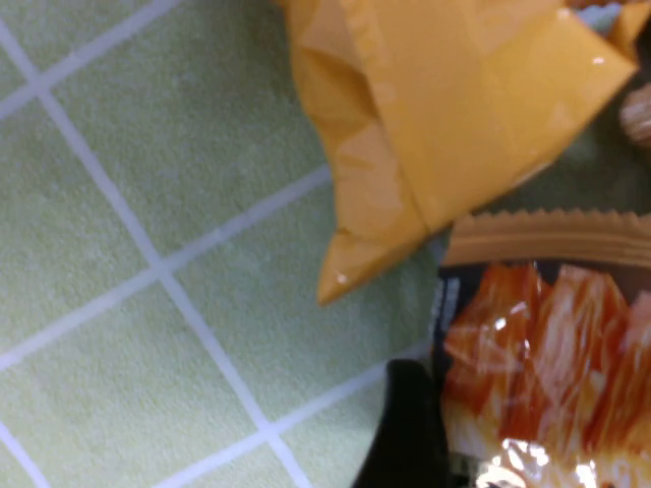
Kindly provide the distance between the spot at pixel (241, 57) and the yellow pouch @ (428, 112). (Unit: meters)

Approximately 0.048 meters.

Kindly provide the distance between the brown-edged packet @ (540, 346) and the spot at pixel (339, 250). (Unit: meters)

Approximately 0.037 meters.

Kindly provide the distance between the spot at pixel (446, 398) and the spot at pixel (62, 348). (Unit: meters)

Approximately 0.085 meters.

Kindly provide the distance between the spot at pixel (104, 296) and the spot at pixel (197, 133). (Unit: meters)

Approximately 0.041 meters.

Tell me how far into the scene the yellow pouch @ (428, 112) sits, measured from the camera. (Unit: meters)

I'd estimate 0.091 meters.

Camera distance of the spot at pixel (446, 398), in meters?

I'd say 0.100 meters.

